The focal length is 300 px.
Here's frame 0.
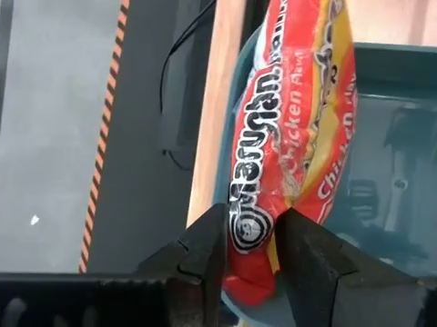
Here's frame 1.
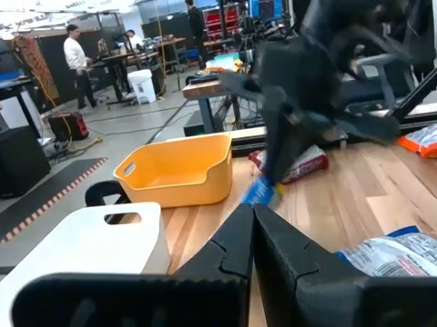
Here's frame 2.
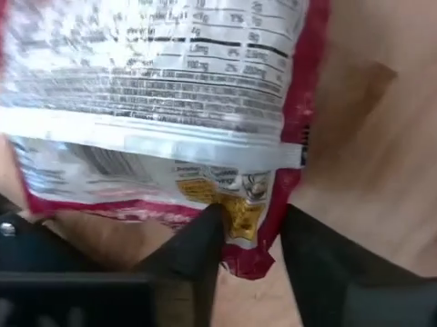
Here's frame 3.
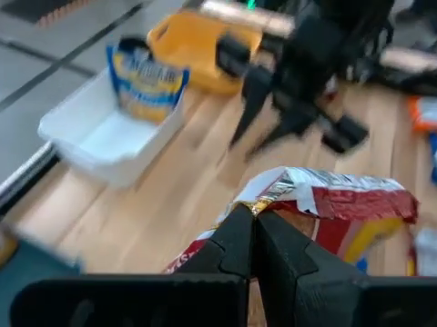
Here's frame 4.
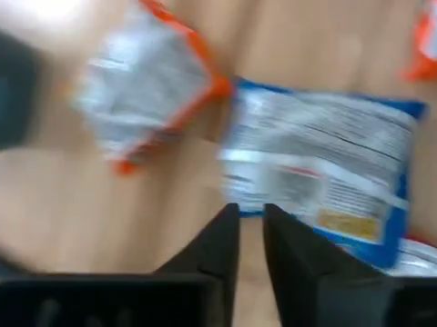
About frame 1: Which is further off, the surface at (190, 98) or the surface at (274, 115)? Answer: The surface at (190, 98)
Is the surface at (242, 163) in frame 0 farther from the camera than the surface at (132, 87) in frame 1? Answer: No
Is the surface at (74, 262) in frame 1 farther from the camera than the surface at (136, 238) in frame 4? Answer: Yes
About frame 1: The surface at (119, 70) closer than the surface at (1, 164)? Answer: No
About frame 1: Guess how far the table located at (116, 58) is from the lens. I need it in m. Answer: About 5.364 m
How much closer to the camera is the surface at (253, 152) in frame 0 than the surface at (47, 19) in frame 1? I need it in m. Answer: 4.588 m
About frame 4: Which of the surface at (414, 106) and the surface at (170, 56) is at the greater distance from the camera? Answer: The surface at (170, 56)
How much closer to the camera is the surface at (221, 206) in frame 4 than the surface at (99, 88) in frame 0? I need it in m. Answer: 0.961 m
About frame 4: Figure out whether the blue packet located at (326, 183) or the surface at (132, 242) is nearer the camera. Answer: The blue packet located at (326, 183)
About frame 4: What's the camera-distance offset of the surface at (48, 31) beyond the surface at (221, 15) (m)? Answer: About 0.066 m
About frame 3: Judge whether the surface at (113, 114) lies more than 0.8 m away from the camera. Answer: No
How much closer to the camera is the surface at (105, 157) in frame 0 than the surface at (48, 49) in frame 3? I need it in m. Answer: 0.899 m
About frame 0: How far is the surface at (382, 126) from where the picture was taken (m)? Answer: About 0.184 m
